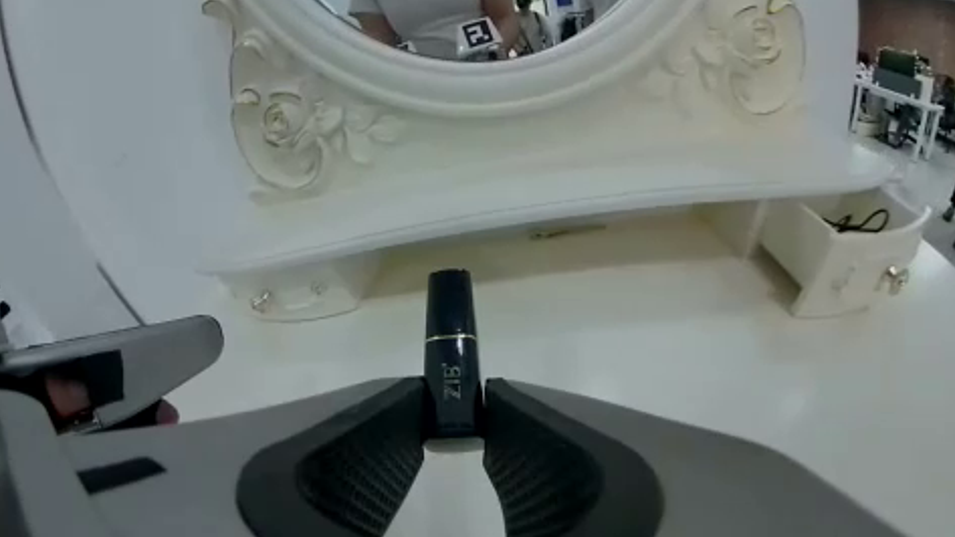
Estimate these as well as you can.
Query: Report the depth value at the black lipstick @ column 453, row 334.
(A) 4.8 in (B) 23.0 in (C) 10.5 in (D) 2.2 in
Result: (A) 4.8 in
